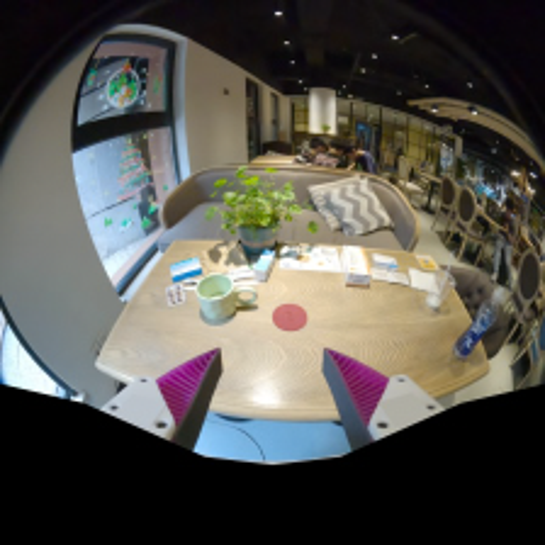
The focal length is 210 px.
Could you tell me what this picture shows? A two-fingered gripper reaches toward a wooden table holding a plant, a mug, a bottle and some papers, with a sofa behind it in what looks like a café.
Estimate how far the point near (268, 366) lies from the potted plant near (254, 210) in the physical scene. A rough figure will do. 45 cm
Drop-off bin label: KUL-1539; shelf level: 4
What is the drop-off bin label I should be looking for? The drop-off bin label is KUL-1539.
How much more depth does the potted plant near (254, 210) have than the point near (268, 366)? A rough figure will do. 21 cm
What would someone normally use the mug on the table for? It is normally used for drinking beverages such as coffee or tea.
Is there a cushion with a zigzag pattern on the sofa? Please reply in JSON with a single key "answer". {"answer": "yes"}
